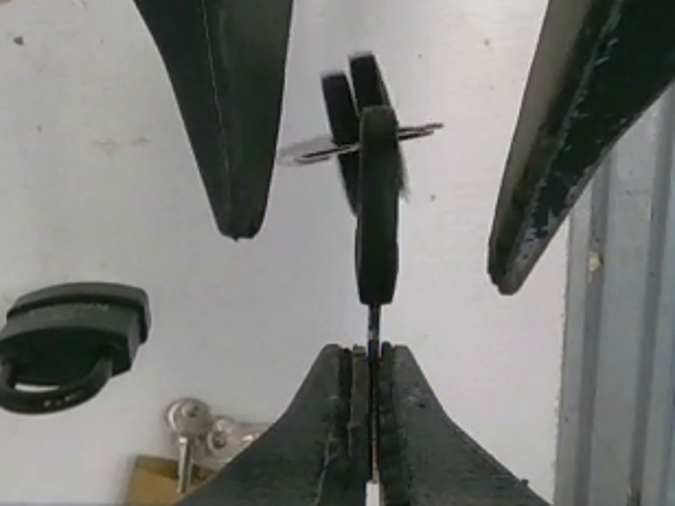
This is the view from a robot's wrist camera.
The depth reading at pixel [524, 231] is 119 mm.
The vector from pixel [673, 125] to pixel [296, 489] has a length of 351 mm.
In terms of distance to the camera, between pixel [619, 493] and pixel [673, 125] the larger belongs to pixel [619, 493].
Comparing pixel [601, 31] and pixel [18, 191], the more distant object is pixel [18, 191].
